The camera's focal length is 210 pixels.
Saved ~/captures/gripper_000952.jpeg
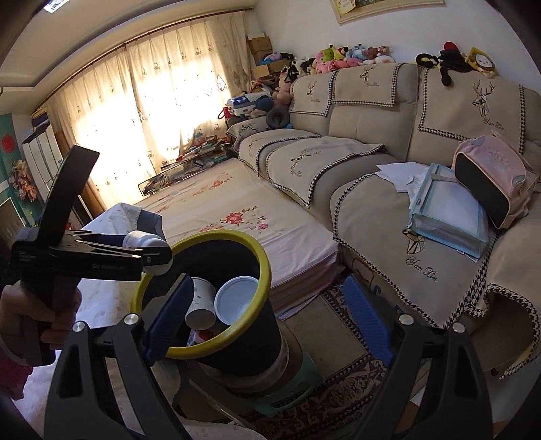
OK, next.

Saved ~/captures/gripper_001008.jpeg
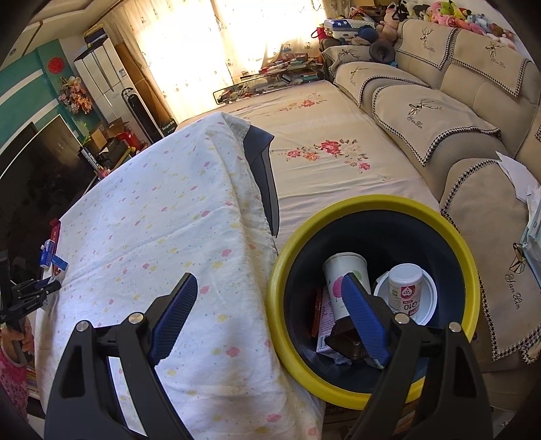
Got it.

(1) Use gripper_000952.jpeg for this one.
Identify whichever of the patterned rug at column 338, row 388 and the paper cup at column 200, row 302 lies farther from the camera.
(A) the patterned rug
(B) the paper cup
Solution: (A) the patterned rug
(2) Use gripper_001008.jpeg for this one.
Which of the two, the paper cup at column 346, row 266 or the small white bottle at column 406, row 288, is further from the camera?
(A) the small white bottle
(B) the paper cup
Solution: (B) the paper cup
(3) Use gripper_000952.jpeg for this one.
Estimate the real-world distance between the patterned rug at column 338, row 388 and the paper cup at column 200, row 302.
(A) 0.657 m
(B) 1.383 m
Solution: (A) 0.657 m
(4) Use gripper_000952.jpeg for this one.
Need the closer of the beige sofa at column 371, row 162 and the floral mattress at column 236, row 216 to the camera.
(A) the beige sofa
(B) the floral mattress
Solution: (A) the beige sofa
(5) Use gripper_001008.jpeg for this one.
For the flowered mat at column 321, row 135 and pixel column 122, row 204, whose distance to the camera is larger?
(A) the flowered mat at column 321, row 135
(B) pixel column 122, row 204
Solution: (A) the flowered mat at column 321, row 135
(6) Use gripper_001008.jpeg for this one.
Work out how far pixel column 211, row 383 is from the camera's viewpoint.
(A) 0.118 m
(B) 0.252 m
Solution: (A) 0.118 m
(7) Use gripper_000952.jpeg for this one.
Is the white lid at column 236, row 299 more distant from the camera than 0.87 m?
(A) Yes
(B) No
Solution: (B) No
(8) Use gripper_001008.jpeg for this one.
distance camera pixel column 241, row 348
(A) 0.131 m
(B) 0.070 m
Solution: (A) 0.131 m
